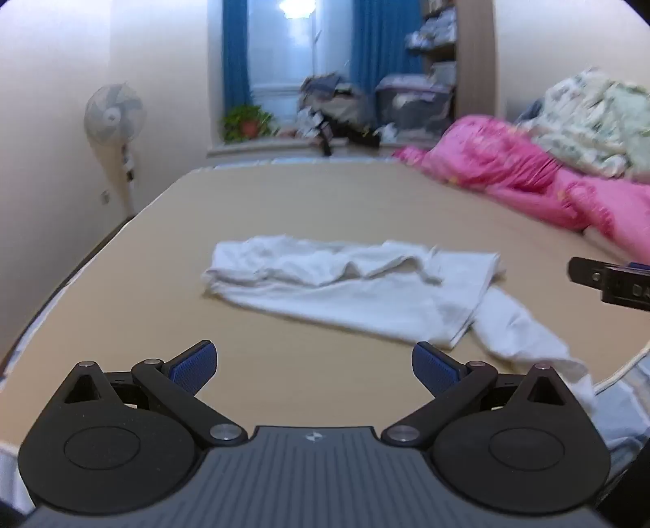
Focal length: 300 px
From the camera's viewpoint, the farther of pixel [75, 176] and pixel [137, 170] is pixel [137, 170].
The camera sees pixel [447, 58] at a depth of 2.00 m.
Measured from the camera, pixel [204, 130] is 1.84 m away.
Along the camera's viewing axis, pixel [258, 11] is 2.07 m out.
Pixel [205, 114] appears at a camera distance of 1.80 m.
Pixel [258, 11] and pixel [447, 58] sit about 1.80 m from each other.
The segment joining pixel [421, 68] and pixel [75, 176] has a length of 2.98 m.
